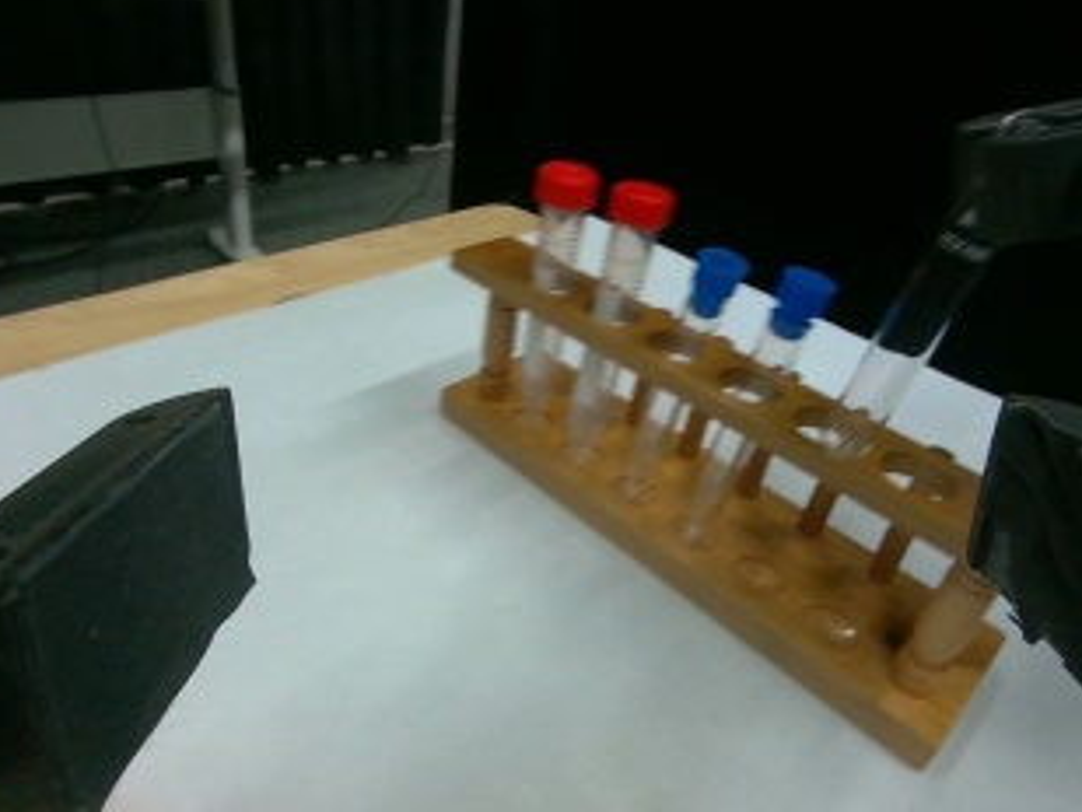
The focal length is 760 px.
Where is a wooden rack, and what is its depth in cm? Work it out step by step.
Location: (884, 642)
Edges: (456, 252), (993, 658)
Size in the image = √((993 - 456)² + (658 - 252)²) = 673 px
Real size ≈ 25.1 cm
Depth = focal length × real size / size in the image = 760 × 25.1 / 673 = 28.3 cm
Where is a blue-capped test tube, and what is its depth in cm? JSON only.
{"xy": [723, 267], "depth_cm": 25.0}
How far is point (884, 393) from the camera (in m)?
0.225
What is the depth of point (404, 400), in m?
0.372
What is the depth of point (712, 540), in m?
0.295
